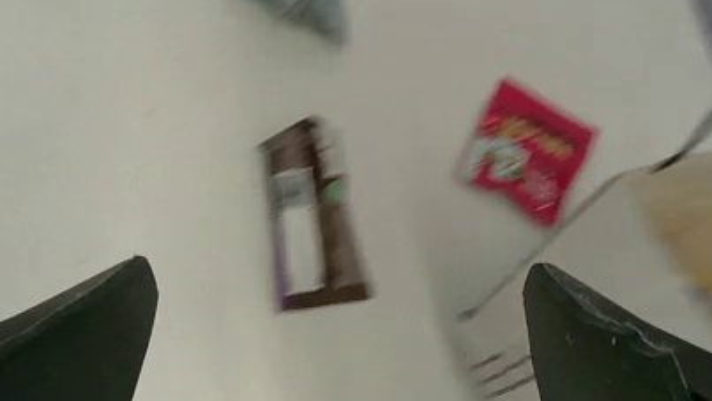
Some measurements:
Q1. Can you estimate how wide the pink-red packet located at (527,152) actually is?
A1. 0.083 m.

